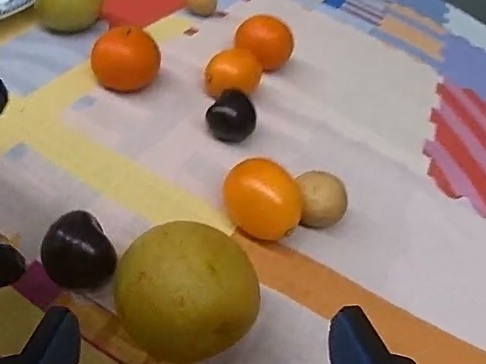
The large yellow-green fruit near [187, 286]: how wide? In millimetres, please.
~45mm
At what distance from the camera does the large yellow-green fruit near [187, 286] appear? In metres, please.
~0.130m
